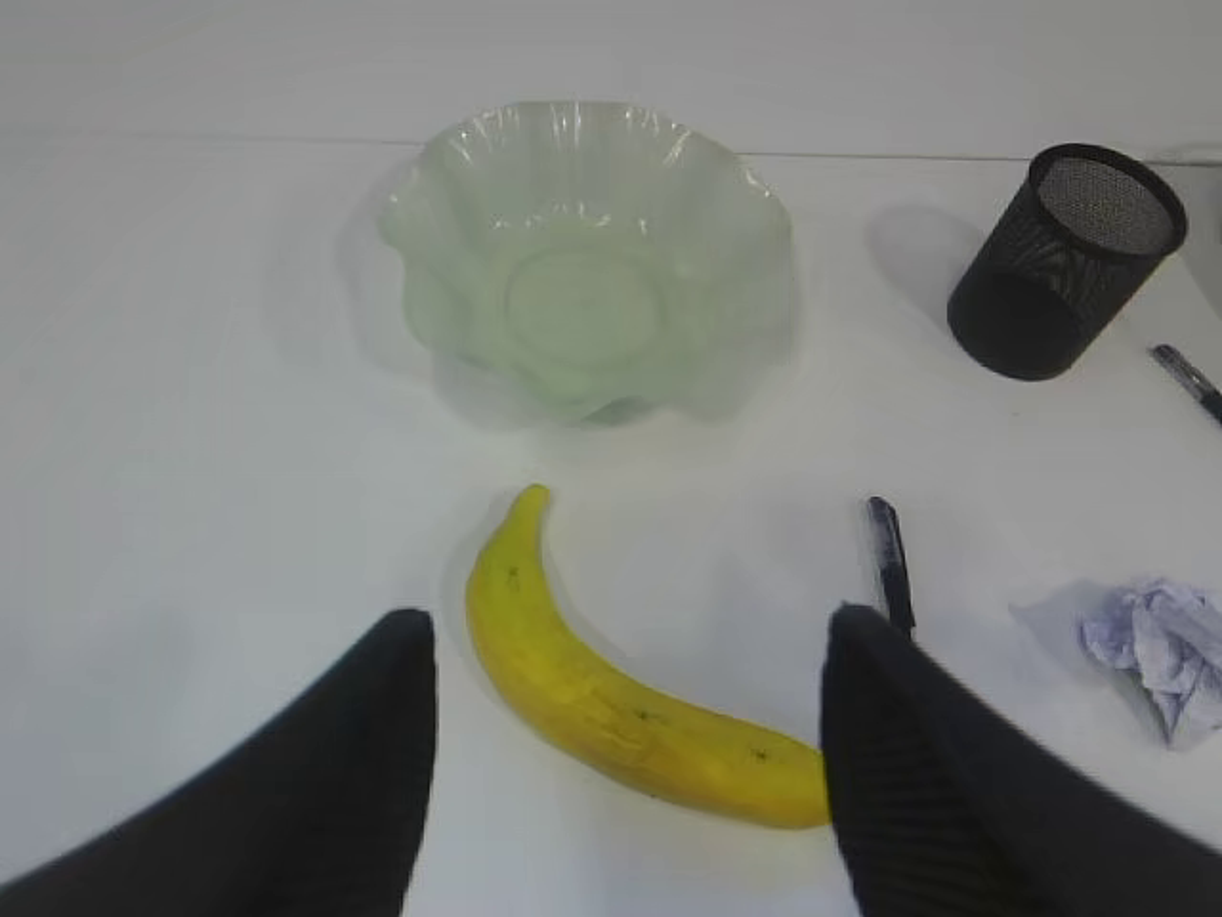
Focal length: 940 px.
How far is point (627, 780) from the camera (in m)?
0.38
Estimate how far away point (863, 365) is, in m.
0.54
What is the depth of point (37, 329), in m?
0.47
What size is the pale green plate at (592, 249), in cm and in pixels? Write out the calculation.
Real size ≈ 20.2 cm
Opposite edges: (405, 268), (790, 250)
Apparent size = √((790 − 405)² + (268 − 250)²) = 385 px
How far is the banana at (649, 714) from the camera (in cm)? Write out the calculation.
Real size ≈ 15.8 cm
Opposite edges: (482, 552), (762, 823)
Apparent size = √((762 − 482)² + (823 − 552)²) = 390 px
Depth = focal length × real size / apparent size = 940 × 15.8 / 390 = 38.1 cm
